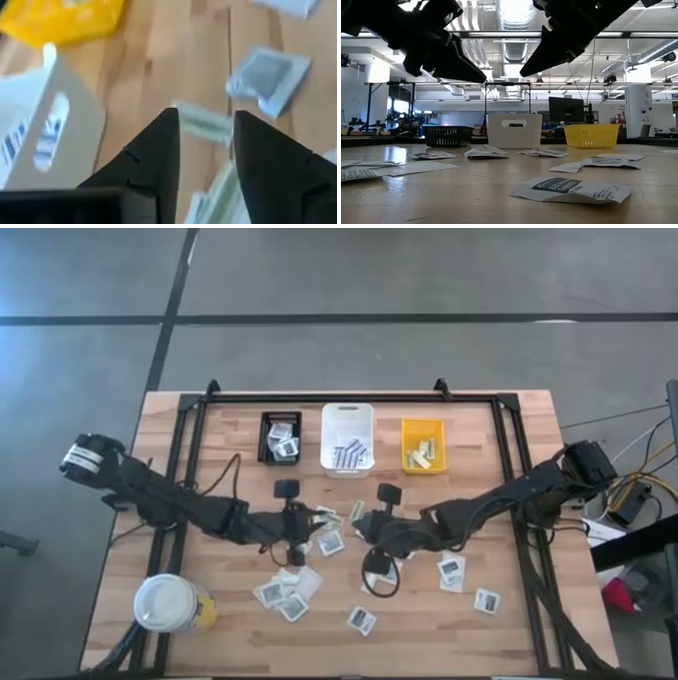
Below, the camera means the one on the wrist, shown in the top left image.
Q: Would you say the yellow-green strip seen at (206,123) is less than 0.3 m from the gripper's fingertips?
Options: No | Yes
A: Yes
